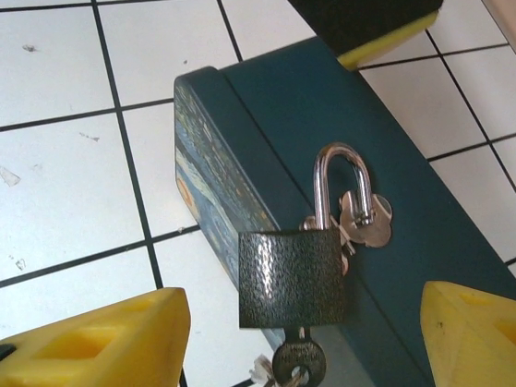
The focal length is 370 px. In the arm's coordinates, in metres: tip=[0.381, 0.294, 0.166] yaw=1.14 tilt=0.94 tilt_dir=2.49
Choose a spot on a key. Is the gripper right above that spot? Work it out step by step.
Key: at (297, 368)
Spot straight below the gripper: (289, 308)
Offset right in the image ~ 0.004 m
Offset up in the image ~ -0.017 m
Image right, in the arm's axes = (cos(yaw), sin(yaw)) = (cos(1.14), sin(1.14)) = (0.418, 0.909)
Image up, in the arm's axes = (-sin(yaw), cos(yaw)) = (-0.909, 0.418)
Move = offset right * image right + offset up * image up = 0.004 * (0.418, 0.909) + (-0.017) * (-0.909, 0.418) = (0.017, -0.003) m
Goal = tip + move = (0.381, 0.294) + (0.017, -0.003) = (0.398, 0.291) m
Distance to move = sqrt(0.017**2 + (-0.003)**2) = 0.017 m
Lined up (within 0.02 m)? 0.017 < 0.02, so yes
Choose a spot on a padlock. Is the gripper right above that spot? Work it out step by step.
Padlock: at (294, 290)
Spot straight below the gripper: (289, 308)
Offset right in the image ~ 0.001 m
Offset up in the image ~ 0.005 m
Image right, in the arm's axes = (cos(yaw), sin(yaw)) = (cos(1.14), sin(1.14)) = (0.418, 0.909)
Image up, in the arm's axes = (-sin(yaw), cos(yaw)) = (-0.909, 0.418)
Move = offset right * image right + offset up * image up = 0.001 * (0.418, 0.909) + 0.005 * (-0.909, 0.418) = (-0.004, 0.003) m
Goal = tip + move = (0.381, 0.294) + (-0.004, 0.003) = (0.377, 0.297) m
Distance to move = sqrt((-0.004)**2 + 0.003**2) = 0.005 m
Lined up (within 0.02 m)? 0.005 < 0.02, so yes
